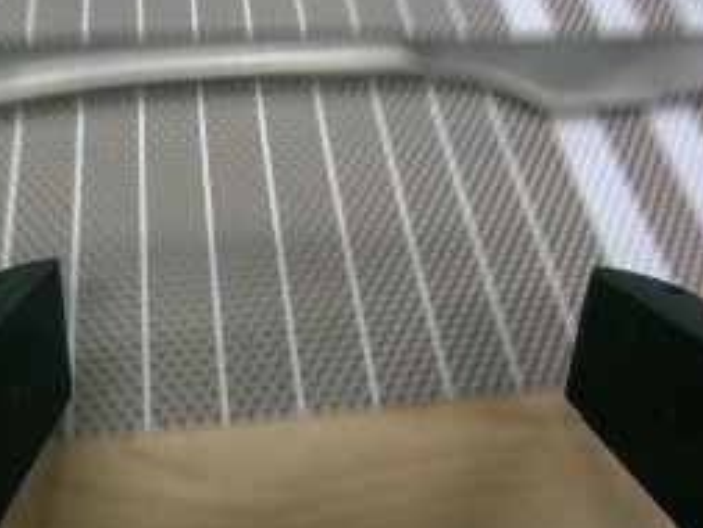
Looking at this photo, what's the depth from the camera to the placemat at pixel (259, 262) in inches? approximately 4.4 inches
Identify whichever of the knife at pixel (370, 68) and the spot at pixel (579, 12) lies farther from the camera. the spot at pixel (579, 12)
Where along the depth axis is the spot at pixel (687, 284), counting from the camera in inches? approximately 4.9 inches
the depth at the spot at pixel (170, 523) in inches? approximately 3.5 inches
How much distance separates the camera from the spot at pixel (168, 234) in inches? approximately 4.4 inches
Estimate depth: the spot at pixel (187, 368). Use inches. approximately 4.0 inches
